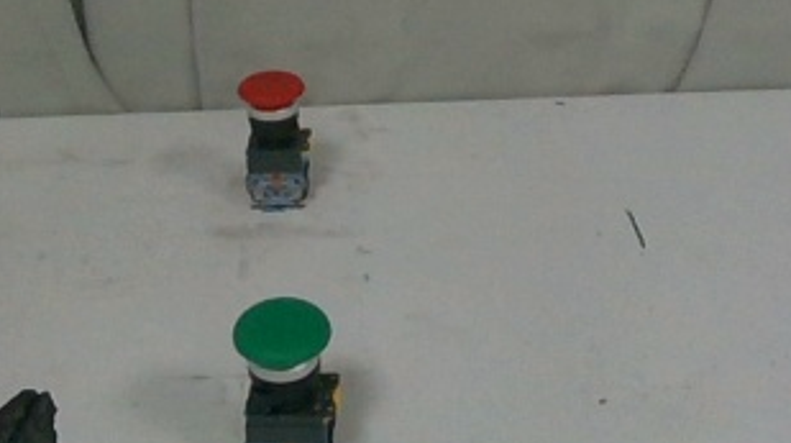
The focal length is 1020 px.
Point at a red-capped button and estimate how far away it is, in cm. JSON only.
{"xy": [264, 90], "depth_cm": 57.8}
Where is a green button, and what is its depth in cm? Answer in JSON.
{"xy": [282, 334], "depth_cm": 39.2}
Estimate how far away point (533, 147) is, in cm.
66.2
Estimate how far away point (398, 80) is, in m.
0.702
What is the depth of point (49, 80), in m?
0.691
